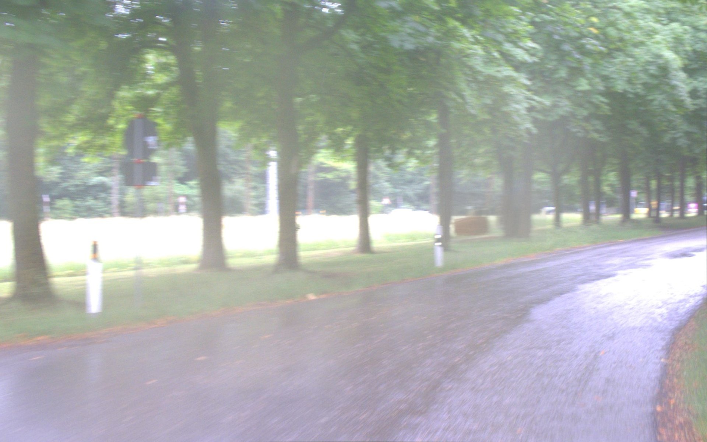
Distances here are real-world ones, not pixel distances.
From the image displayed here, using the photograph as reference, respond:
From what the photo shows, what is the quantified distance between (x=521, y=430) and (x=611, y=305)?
8.67 metres

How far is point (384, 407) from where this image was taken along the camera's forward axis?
9.03m

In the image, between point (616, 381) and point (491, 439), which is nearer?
point (491, 439)

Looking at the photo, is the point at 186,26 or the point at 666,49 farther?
the point at 666,49

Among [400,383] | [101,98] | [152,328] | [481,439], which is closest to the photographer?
[481,439]

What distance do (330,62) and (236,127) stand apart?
7346 millimetres

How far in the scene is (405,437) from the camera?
801cm

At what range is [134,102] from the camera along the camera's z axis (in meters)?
36.4

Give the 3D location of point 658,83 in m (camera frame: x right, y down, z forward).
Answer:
(12.99, -5.61, 53.39)

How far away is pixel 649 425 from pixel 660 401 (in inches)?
39.7

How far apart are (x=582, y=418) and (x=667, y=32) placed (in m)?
45.5

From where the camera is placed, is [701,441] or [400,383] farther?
[400,383]

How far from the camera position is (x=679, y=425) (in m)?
8.69

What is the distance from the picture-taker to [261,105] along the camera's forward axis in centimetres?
3357

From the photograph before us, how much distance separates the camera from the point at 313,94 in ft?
101

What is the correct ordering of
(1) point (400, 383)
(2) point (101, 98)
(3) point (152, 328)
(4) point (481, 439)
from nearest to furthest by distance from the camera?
(4) point (481, 439), (1) point (400, 383), (3) point (152, 328), (2) point (101, 98)

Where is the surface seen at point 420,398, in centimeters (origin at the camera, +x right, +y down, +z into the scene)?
(52, 135, 943)

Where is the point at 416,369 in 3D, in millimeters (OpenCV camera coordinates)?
(554, 1298, 10738)

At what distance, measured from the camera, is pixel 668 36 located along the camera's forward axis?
162 ft

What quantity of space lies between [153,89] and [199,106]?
4489 mm

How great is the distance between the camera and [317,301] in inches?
731

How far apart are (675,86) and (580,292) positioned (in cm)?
3673

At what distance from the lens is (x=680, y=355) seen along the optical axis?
1080 cm
